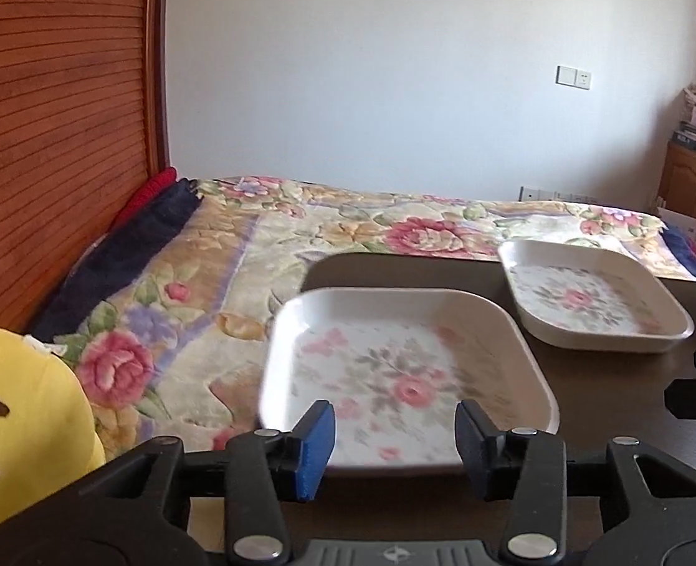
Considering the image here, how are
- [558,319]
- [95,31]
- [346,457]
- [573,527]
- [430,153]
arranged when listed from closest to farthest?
[573,527], [346,457], [558,319], [95,31], [430,153]

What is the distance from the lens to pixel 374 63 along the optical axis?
1865 millimetres

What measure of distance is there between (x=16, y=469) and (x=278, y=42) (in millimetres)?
1952

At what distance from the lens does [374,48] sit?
6.018 feet

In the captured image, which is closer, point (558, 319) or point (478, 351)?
point (478, 351)

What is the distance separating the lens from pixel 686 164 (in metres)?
1.74

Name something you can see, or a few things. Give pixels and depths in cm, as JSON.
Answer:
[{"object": "wall switch", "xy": [569, 78], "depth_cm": 181.4}, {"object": "bed", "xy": [394, 227], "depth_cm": 116.8}, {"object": "slatted wooden wardrobe door", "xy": [39, 58], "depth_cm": 58.3}]

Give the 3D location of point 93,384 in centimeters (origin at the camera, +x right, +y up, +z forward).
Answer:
(-34.3, -12.9, 54.2)

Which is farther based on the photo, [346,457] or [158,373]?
[158,373]

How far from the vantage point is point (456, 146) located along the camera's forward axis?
202.1 cm

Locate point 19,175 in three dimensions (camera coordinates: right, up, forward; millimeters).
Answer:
(-537, 177, 597)

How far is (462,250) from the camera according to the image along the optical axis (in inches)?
42.04

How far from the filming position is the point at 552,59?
1.78m

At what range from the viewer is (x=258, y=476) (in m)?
0.08

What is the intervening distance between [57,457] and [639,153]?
2479 mm

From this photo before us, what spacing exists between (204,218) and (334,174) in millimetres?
1147

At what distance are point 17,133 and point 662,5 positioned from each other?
8.209ft

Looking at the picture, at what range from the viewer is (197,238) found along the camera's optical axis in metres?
0.94
